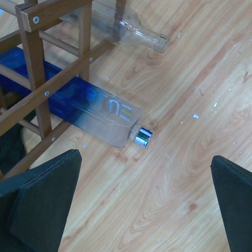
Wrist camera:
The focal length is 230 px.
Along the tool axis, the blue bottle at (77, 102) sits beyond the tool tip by 18.2 centimeters.
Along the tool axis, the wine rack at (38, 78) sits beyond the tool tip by 15.6 centimeters.
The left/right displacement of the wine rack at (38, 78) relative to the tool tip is 14.5 centimeters left.
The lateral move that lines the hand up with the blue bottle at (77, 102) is 11.3 centimeters left.
